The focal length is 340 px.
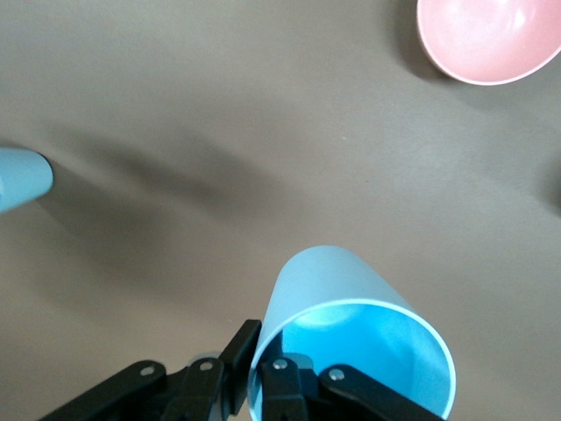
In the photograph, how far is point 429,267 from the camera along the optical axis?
407mm

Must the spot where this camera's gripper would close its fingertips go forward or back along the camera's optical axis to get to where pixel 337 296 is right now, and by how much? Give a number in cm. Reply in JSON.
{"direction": "back", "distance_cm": 3.4}

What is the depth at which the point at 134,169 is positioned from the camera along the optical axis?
0.41 meters

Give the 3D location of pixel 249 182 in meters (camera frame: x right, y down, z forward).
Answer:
(-0.039, -0.034, 0.398)

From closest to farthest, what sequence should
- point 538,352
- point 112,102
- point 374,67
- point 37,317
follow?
1. point 374,67
2. point 112,102
3. point 538,352
4. point 37,317

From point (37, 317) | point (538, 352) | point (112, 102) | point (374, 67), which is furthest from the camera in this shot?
point (37, 317)

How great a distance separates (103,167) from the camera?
1.337ft

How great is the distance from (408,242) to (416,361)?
0.854 feet

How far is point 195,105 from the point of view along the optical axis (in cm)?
37.9

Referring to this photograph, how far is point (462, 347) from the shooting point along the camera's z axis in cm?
43.1

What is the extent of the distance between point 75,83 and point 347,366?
1.387ft

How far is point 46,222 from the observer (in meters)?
0.43

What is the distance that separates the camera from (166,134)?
1.281 ft

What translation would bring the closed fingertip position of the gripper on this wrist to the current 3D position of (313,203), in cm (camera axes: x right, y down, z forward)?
(4.7, -6.9, 23.4)

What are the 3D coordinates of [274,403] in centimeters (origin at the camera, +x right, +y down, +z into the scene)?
(-0.2, 5.1, 9.0)

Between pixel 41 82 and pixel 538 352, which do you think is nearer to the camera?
pixel 41 82

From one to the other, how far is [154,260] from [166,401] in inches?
14.03

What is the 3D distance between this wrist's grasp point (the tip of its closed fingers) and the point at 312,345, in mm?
51

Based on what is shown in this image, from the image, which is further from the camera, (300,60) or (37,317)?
(37,317)

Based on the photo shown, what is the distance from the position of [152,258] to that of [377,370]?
13.35 inches

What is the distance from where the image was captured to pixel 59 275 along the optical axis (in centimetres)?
45.4

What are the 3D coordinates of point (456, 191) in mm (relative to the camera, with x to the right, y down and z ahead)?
(195, -23, 380)

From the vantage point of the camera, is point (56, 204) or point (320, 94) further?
point (56, 204)

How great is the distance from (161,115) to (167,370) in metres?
0.35

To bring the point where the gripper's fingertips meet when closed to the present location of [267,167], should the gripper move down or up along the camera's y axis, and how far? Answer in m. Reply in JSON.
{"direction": "up", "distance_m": 0.111}

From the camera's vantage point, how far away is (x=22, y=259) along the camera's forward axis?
1.482 ft

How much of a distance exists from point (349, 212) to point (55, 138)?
1.184 ft
